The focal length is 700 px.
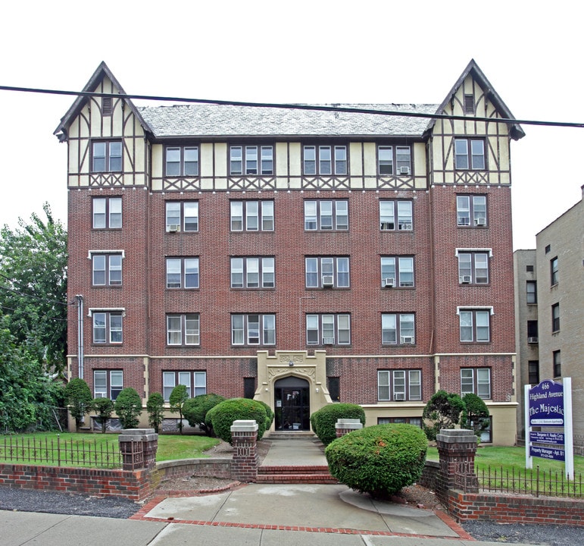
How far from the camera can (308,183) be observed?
35.8 meters

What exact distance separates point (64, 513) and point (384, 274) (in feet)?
78.7

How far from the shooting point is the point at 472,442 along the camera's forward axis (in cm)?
1562

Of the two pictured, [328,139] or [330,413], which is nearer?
[330,413]

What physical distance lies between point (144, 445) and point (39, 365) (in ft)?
65.4

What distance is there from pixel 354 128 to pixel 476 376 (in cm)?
1417

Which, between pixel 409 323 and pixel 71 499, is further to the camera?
pixel 409 323

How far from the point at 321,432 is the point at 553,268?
74.9ft

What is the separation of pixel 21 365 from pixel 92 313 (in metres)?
5.83

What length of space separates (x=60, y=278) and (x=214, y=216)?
1068 cm

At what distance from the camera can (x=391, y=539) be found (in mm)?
13234

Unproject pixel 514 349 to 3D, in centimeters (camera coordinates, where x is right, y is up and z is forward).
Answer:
(1109, -379, 3478)

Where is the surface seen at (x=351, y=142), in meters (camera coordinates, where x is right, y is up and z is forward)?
(3.07, 6.71, 35.88)

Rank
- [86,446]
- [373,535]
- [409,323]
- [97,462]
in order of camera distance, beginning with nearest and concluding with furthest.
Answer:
1. [373,535]
2. [97,462]
3. [86,446]
4. [409,323]

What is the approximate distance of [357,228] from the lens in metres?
35.5

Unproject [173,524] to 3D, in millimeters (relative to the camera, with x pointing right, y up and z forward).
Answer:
(-2298, -4851, 13492)

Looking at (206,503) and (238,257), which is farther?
(238,257)

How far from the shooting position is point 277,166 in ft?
117

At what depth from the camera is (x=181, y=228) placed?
116 feet

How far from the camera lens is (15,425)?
28.0m

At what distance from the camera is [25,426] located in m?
29.0

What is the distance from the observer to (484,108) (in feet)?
116

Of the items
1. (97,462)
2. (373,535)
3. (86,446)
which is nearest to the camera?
(373,535)
